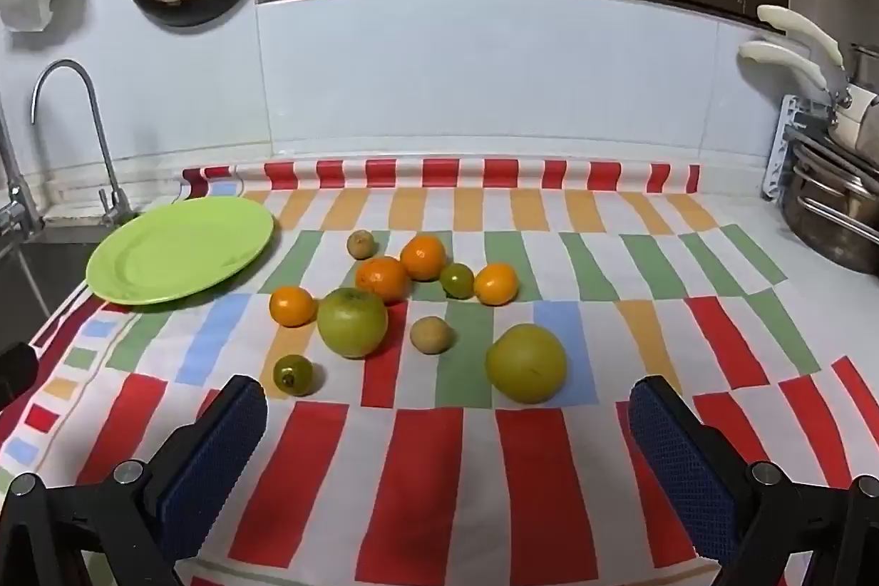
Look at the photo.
Do you know how wide the large green apple seen at (352,318) is?
(A) 1.9 inches
(B) 1.2 inches
(A) 1.9 inches
Roughly how far is the green plate seen at (177,250) from the large green apple seen at (352,318) in the actual scene?
(A) 19.5 inches
(B) 10.6 inches
(B) 10.6 inches
What depth would a depth sensor at the camera report for the large green apple seen at (352,318)?
(A) 5.7 inches
(B) 11.1 inches
(C) 1.5 inches
(D) 2.9 inches
(B) 11.1 inches
